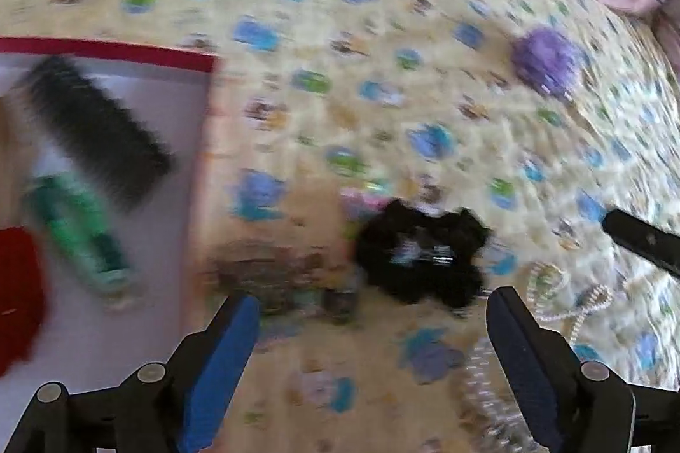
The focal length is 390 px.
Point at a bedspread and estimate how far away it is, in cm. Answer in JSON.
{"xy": [360, 21], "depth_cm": 31.6}
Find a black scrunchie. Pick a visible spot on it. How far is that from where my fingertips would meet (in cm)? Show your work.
Where the fingertips would meet: at (371, 294), depth: about 13.1 cm
Black scrunchie: at (446, 240), depth: about 22.0 cm
Forward = object depth - fingertip depth = 22.0 - 13.1 = 8.9 cm
Right of the fingertips: about 4.2 cm
Down from the fingertips: about -0.7 cm
Distance = sqrt(forward^2 + right^2 + down^2) = sqrt(8.9^2 + 4.2^2 + (-0.7)^2) = 9.9 cm
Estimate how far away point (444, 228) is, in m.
0.22
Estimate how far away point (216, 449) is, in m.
0.15
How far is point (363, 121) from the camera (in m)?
0.28
